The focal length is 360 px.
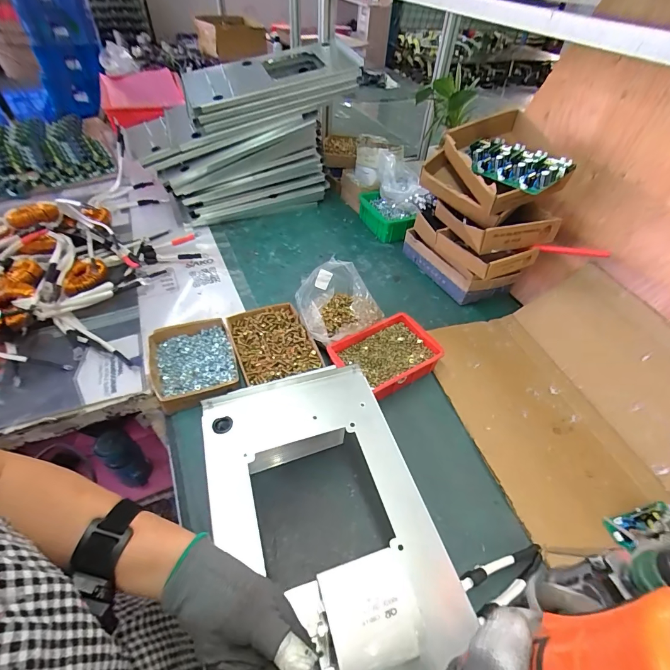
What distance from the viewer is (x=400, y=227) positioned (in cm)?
99.4

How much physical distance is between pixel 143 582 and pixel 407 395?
494 mm

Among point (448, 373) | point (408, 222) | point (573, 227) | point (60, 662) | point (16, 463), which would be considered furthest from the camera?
point (408, 222)

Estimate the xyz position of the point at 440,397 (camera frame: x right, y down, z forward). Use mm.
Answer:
(203, 119, 683)

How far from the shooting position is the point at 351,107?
1.81 m

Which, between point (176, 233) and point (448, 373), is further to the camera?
point (176, 233)

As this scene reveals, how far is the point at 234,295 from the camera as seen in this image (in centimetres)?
86.1

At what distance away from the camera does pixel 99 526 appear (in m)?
0.31

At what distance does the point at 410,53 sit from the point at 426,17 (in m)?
0.20

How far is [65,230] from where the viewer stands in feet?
2.90

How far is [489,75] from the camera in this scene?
2.25m

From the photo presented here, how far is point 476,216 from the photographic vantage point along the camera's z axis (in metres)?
0.78

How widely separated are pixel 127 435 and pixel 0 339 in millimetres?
337

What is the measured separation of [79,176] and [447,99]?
3.856 feet

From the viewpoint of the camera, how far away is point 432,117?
1.13 metres

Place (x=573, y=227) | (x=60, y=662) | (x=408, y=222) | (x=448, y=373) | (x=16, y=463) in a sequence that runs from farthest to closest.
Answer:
(x=408, y=222), (x=573, y=227), (x=448, y=373), (x=16, y=463), (x=60, y=662)

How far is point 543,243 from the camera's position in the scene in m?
0.73

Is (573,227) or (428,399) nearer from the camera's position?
(428,399)

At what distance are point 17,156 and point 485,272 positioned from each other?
156.2 cm

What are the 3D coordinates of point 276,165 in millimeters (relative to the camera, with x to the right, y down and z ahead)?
(-173, -502, 1059)

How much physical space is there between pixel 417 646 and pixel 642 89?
1.00 metres

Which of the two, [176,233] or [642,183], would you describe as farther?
[176,233]

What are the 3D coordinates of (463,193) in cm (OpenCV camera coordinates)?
(28.2, -31.1, 77.6)
